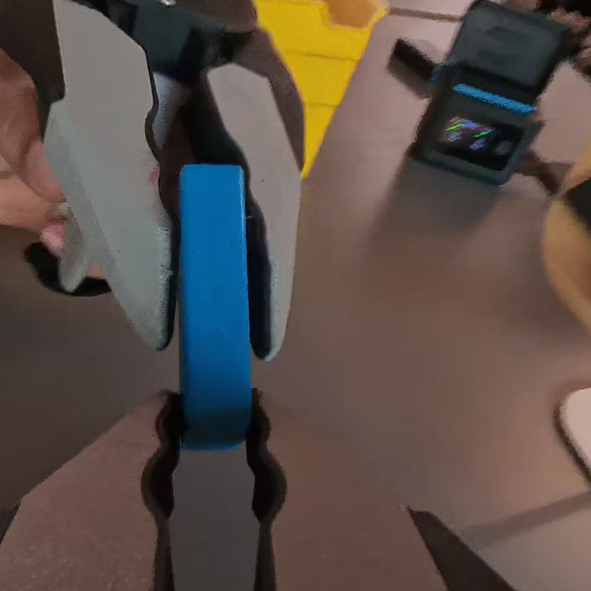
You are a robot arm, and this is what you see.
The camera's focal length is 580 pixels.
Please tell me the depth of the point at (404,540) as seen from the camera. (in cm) 8.5 cm.
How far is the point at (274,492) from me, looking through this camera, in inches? 3.8 in.
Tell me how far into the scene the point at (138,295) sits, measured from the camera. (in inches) 5.3 in.
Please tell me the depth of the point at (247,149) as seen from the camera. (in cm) 17.9 cm.
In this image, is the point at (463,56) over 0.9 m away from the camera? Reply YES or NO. NO.
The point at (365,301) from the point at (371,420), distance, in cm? 8.7 cm.
